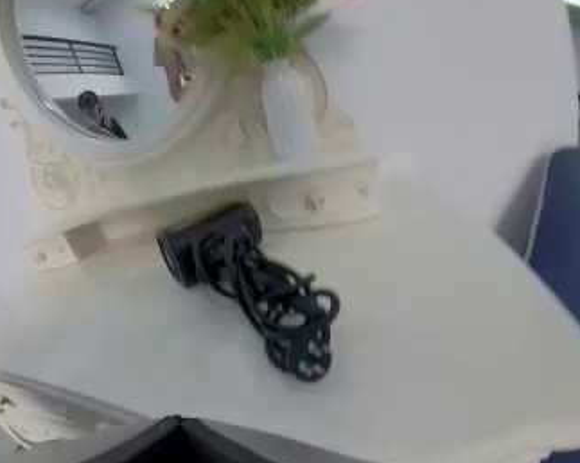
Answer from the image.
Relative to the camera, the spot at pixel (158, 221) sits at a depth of 0.489 m.
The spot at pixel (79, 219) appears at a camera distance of 0.400 m.
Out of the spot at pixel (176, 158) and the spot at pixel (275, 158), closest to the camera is the spot at pixel (275, 158).
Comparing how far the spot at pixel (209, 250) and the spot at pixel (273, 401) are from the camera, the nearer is the spot at pixel (273, 401).
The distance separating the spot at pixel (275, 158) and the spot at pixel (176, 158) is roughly 0.189 m.
